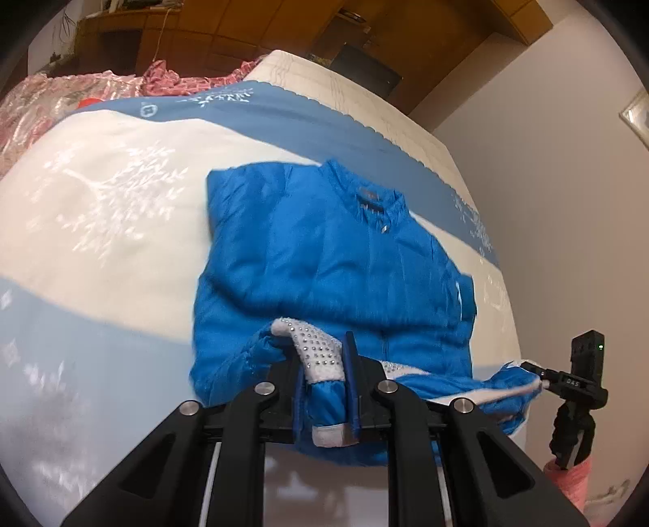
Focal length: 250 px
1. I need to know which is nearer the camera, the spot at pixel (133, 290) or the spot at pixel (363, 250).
The spot at pixel (133, 290), by the look of it.
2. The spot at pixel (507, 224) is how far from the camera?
1196 millimeters, roughly.
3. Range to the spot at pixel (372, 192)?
The camera is 450 millimeters from the spot at pixel (372, 192).
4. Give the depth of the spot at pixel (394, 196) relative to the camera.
Roughly 477 millimeters from the viewpoint.
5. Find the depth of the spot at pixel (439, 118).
About 1810 millimeters from the camera.
